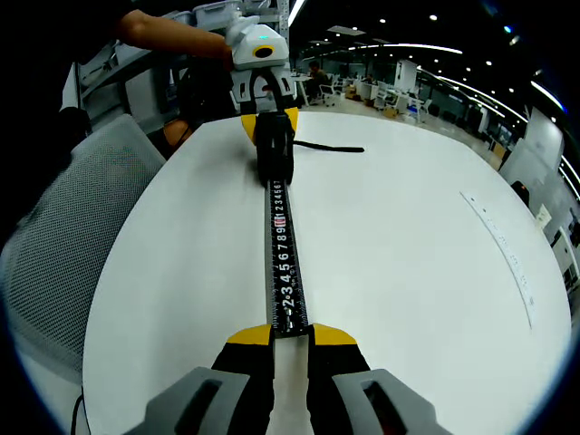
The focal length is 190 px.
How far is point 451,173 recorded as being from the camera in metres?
0.321

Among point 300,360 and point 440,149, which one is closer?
point 300,360

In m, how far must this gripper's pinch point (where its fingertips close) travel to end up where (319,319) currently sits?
0.021

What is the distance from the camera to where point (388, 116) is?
3.184 meters

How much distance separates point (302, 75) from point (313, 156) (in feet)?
13.227

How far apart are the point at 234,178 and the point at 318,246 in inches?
6.40

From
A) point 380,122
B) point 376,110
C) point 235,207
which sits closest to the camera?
point 235,207

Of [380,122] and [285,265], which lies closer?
[285,265]

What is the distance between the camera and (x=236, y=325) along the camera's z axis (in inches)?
5.18

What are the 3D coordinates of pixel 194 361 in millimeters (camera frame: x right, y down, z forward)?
(-76, 100, 108)

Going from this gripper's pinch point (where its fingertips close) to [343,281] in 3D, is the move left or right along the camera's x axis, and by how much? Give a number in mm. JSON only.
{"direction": "right", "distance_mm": 40}

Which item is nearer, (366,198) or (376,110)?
(366,198)

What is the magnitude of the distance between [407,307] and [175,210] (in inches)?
11.24

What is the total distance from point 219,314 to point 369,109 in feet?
15.777

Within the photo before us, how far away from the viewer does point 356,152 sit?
0.328 meters

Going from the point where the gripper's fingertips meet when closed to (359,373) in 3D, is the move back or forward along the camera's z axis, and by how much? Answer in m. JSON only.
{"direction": "back", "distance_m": 0.073}

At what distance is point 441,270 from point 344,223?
127 mm

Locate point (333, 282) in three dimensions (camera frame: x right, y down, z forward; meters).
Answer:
(0.035, 0.045, 0.159)

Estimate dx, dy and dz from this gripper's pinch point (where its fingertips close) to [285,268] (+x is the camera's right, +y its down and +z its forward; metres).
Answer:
(-0.010, -0.031, 0.024)

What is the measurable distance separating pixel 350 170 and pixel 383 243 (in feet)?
0.464

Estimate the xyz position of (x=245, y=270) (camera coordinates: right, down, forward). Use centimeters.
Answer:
(-4.3, 3.6, 16.6)

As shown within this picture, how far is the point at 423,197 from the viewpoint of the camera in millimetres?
246

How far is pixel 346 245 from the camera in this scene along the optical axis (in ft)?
0.608

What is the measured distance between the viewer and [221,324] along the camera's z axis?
0.131 m

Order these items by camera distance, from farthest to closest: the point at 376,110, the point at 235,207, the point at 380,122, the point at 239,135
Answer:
the point at 376,110
the point at 380,122
the point at 239,135
the point at 235,207

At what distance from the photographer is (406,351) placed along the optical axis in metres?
0.113

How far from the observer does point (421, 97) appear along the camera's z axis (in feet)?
10.547
